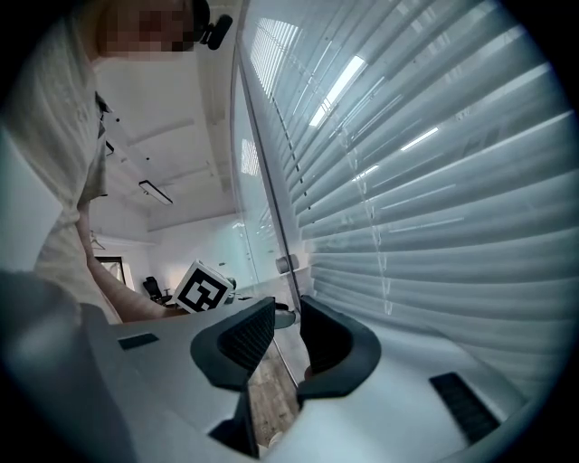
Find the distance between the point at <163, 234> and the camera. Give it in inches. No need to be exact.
129 inches
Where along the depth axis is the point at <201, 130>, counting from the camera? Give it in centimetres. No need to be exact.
184 centimetres
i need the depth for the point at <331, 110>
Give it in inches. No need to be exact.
5 inches
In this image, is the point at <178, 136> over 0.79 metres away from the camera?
yes
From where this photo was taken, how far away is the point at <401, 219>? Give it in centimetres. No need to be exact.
9 centimetres
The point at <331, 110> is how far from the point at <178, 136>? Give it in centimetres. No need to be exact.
297 centimetres
